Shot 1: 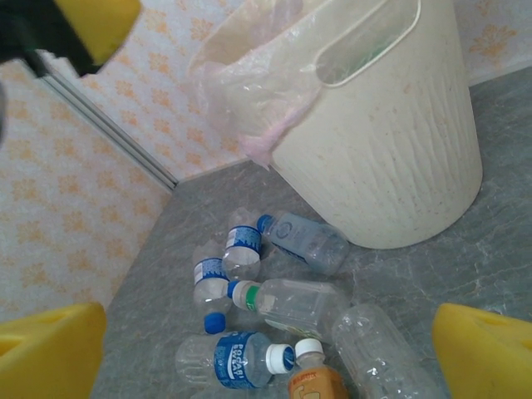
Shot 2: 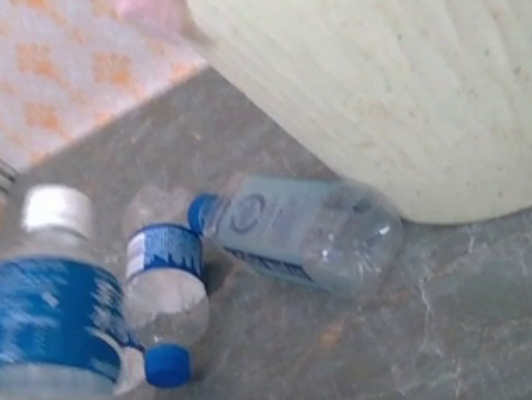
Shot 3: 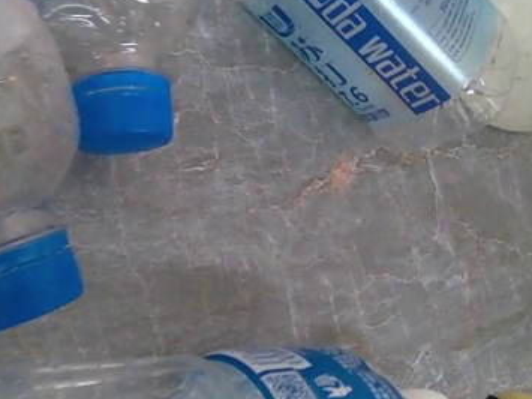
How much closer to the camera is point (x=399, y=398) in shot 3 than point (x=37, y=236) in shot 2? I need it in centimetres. 11.2 cm
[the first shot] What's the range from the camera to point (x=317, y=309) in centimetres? approx. 35.3 cm
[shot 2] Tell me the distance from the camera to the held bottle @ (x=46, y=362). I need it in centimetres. approx. 24.6 cm
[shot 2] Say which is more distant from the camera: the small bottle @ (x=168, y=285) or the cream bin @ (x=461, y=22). the small bottle
